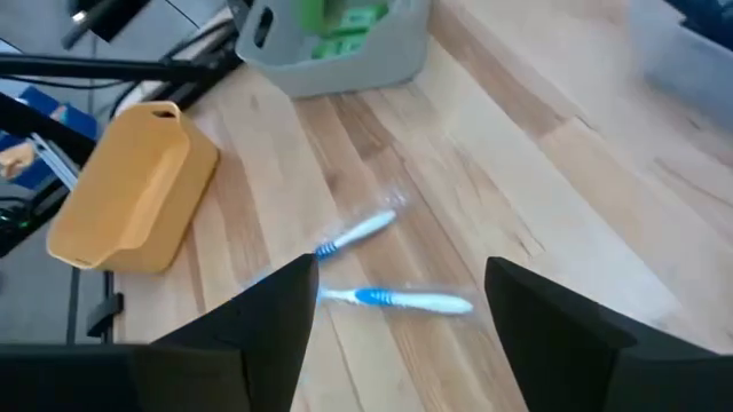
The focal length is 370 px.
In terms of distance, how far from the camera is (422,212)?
319 millimetres

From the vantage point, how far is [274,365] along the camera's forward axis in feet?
0.238

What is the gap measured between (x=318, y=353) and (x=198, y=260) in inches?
7.80

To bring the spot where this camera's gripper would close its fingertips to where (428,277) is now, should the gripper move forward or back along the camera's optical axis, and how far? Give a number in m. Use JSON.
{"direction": "forward", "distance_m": 0.185}

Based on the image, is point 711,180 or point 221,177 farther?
point 221,177

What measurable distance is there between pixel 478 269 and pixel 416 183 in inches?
3.76

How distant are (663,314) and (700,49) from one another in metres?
0.158

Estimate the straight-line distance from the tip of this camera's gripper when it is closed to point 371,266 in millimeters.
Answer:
213

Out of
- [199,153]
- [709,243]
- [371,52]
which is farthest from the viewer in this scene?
[199,153]

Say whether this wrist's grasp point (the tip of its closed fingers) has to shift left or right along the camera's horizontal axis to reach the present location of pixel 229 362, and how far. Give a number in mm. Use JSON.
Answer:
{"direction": "left", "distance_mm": 31}

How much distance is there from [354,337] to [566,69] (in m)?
0.286

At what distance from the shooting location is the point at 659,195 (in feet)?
0.807

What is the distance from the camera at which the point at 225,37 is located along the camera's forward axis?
22.04 inches

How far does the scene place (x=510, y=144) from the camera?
0.308m

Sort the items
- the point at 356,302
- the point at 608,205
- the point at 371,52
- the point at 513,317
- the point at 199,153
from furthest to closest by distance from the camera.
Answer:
1. the point at 199,153
2. the point at 371,52
3. the point at 356,302
4. the point at 608,205
5. the point at 513,317

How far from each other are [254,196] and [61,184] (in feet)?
1.461

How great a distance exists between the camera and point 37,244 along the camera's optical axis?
2393mm

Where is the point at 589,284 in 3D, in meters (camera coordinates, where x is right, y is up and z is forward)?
(0.146, -0.051, 0.244)

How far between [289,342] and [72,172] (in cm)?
60.1

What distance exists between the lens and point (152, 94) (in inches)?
22.84

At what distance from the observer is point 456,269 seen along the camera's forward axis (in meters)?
0.287

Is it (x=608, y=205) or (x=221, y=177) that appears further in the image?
(x=221, y=177)

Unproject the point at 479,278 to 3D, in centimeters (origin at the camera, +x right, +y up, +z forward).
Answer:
(8.3, -5.3, 27.7)

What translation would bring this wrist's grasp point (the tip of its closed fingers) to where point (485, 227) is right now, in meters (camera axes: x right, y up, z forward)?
(0.081, 0.003, 0.181)

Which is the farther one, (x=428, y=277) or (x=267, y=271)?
(x=267, y=271)

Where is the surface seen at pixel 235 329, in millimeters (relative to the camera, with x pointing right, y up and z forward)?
(-23, -21, 63)

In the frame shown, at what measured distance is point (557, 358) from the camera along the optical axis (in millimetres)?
72
